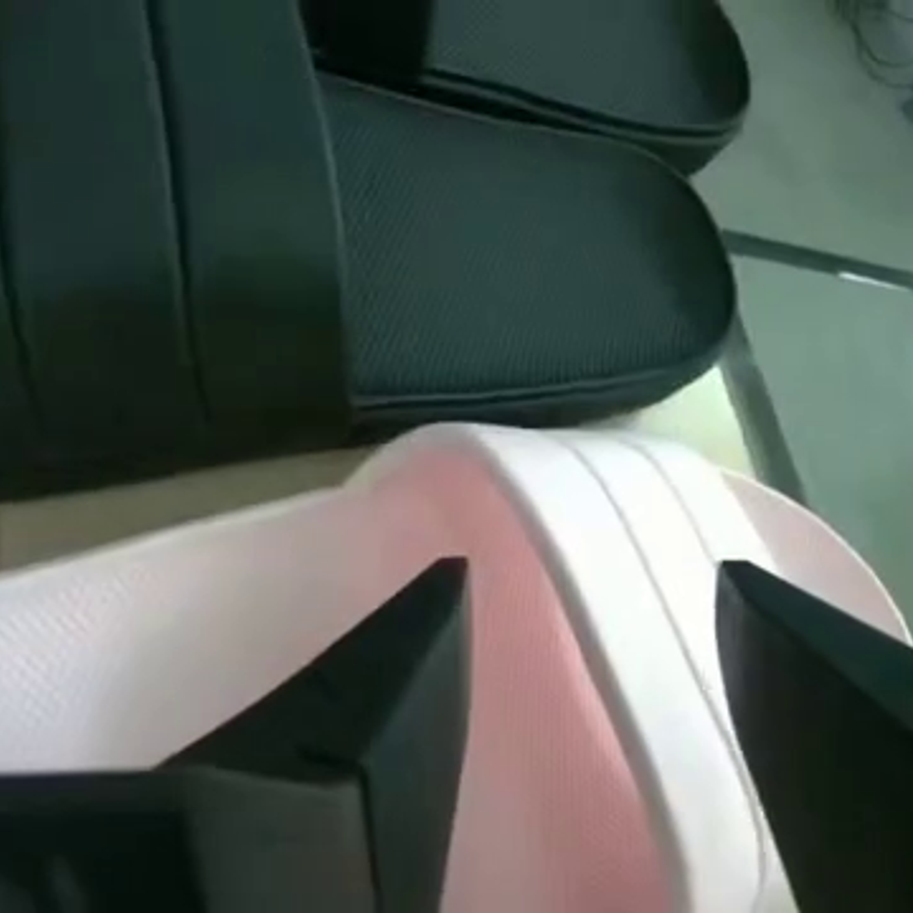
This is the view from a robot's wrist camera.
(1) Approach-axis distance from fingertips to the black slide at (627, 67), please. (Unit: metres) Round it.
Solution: Approximately 0.19 m.
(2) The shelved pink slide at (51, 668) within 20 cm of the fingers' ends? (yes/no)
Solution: yes
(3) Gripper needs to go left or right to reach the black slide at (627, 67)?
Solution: right
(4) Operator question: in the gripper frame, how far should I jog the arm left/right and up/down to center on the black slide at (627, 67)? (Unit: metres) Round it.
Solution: Right: 0.02 m, up: 0.08 m.
